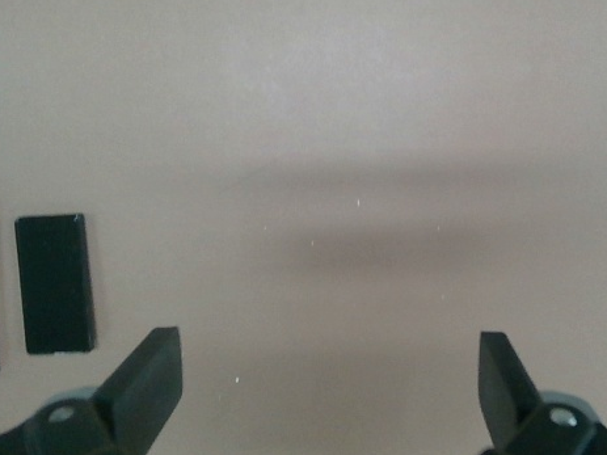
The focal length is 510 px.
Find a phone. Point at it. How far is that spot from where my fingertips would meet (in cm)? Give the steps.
Where the fingertips would meet: pixel (335, 342), depth ≈ 16.4 cm
Phone: pixel (58, 314), depth ≈ 56.0 cm
Forward = object depth - fingertip depth = 56.0 - 16.4 = 39.6 cm
Right of the fingertips ≈ -33.6 cm
Down from the fingertips ≈ 11.4 cm
Total distance = √(forward² + right² + down²) = √(39.6² + (-33.6)² + 11.4²) = 53.2 cm
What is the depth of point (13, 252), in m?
0.560
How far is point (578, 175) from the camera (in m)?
0.576
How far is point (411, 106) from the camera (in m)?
0.562
